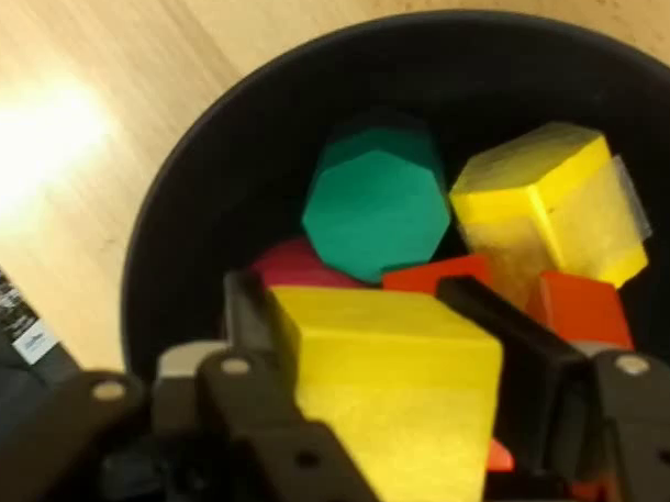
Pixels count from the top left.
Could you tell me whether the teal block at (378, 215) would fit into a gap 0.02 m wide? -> No
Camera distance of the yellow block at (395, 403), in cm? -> Approx. 14.4 cm
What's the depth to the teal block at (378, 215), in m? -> Approx. 0.224 m
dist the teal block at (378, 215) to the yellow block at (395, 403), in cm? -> Approx. 9.1 cm
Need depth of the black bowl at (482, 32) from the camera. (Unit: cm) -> Approx. 18.0 cm
